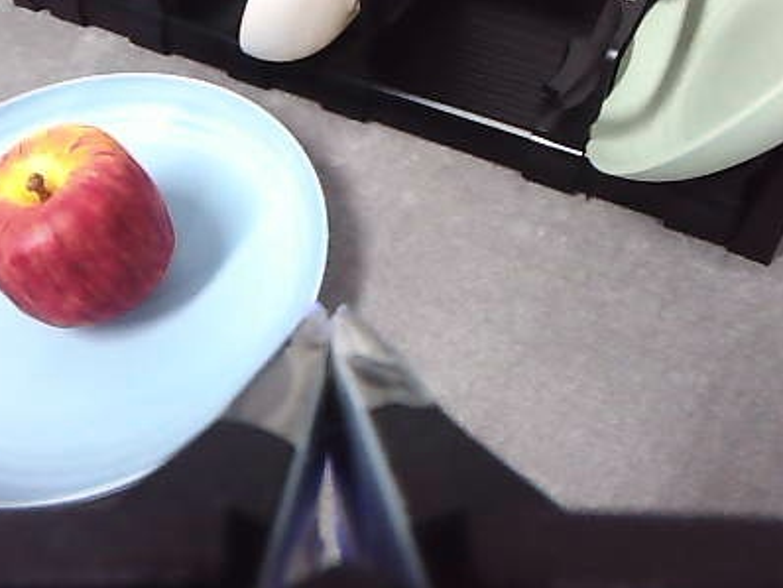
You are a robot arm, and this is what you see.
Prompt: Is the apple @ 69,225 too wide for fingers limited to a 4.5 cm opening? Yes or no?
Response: Yes

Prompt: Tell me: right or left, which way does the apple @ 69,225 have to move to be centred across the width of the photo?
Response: Right

